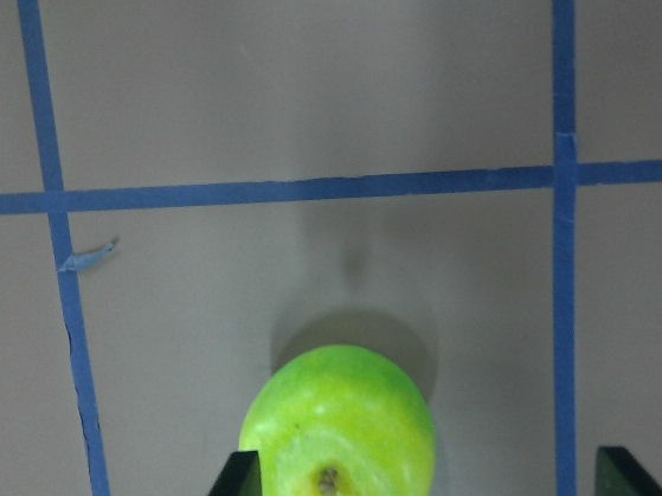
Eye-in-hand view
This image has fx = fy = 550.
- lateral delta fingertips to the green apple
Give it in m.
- left: 0.030 metres
